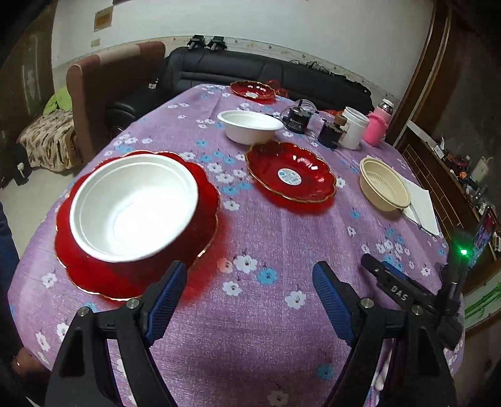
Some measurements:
est. distance the purple floral cloth at (256, 339) to the red plate at (287, 170): 0.286 meters
the red plate at (287, 170)_width: 0.164 meters
the purple floral cloth or the white bowl at (136, 202) nearer camera: The purple floral cloth
camera range to the red plate at (287, 170): 0.351 meters
